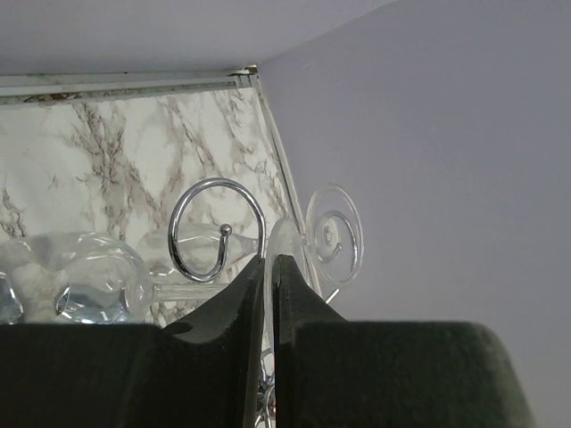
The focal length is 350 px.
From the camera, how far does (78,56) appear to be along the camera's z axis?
1.320 ft

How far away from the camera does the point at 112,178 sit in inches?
17.94

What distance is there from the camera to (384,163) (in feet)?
2.192

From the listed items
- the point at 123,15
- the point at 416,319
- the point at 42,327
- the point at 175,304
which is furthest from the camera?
the point at 416,319

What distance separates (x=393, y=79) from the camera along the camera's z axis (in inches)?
23.85

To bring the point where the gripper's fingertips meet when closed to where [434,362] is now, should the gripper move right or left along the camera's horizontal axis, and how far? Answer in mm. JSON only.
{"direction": "right", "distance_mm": 20}

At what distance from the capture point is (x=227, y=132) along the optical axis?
633mm

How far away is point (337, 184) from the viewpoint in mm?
736

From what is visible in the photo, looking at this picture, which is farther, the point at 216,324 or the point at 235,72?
the point at 235,72

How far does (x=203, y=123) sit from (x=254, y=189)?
160 mm

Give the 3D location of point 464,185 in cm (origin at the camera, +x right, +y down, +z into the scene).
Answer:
(30.5, -5.7, 60.5)

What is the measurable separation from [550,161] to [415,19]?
30.6cm

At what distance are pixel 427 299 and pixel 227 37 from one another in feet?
1.996

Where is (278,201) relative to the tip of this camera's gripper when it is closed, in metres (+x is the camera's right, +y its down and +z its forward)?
(-0.014, -0.056, 0.595)

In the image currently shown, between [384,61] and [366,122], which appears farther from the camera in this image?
[366,122]

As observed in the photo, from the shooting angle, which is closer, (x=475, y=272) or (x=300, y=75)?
(x=475, y=272)

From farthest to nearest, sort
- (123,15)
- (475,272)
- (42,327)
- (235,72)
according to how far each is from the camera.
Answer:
(235,72), (475,272), (123,15), (42,327)

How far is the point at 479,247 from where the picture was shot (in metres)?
0.627

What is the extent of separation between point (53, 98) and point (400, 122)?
1.726ft

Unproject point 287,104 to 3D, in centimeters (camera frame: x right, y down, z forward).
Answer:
(-0.2, -23.9, 73.2)

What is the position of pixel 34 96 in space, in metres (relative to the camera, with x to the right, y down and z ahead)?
(-0.292, -0.140, 0.396)

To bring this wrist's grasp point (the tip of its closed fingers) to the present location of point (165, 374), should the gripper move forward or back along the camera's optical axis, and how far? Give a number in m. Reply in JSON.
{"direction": "back", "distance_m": 0.114}

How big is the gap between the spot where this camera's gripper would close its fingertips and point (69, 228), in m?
0.361

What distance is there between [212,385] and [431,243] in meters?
0.684

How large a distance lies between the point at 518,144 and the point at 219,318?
1.999 feet

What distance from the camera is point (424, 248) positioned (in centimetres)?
68.4

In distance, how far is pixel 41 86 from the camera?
15.98 inches
